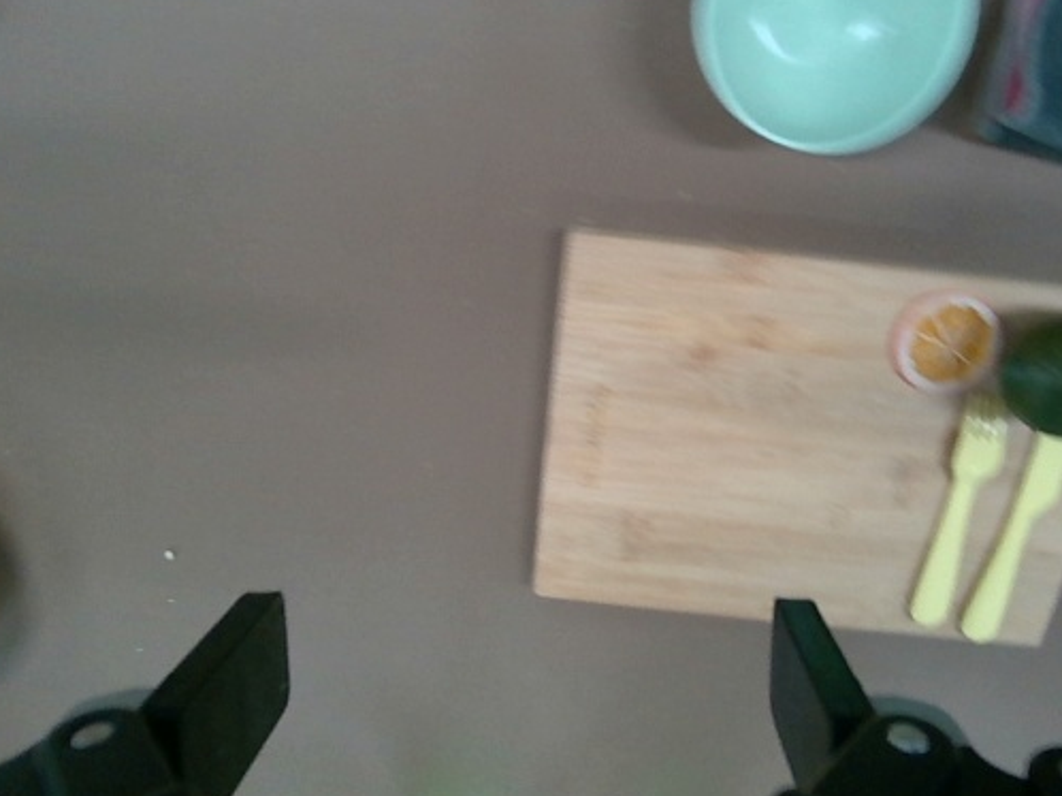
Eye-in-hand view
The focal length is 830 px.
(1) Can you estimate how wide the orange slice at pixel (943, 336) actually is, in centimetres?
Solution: 5.9 cm, roughly.
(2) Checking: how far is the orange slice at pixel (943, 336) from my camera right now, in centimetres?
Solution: Depth: 45.6 cm.
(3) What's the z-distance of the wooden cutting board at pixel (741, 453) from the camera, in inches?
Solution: Maybe 19.2 in.
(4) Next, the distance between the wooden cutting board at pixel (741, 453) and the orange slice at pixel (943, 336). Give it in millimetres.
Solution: ~132 mm
